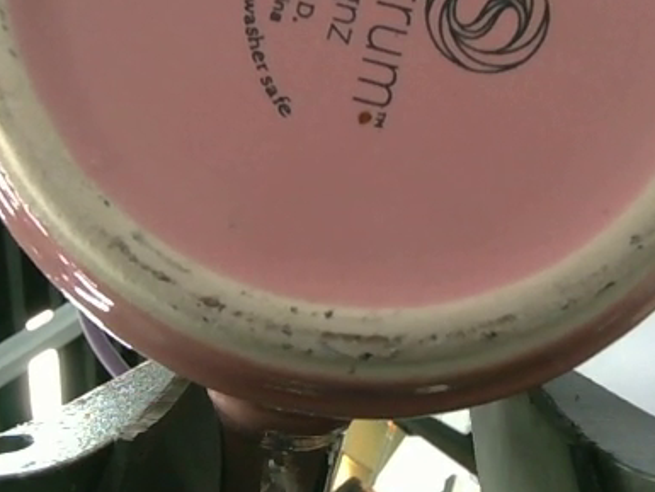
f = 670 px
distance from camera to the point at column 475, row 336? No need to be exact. 6 cm
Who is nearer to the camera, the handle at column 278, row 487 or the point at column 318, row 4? the point at column 318, row 4
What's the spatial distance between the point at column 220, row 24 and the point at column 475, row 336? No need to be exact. 4 cm
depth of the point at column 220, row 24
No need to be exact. 6 cm
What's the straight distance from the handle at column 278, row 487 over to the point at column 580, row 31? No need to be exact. 8 cm
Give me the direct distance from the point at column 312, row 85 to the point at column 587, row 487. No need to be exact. 5 cm
